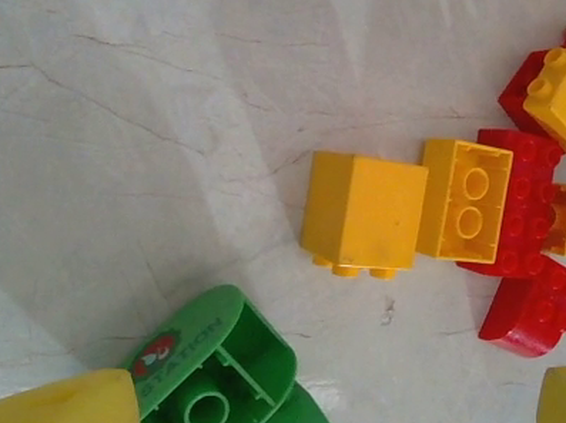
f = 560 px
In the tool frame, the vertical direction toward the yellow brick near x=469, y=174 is down.
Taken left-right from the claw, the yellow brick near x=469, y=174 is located 56 millimetres right.
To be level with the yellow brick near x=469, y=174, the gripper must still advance 141 millimetres.
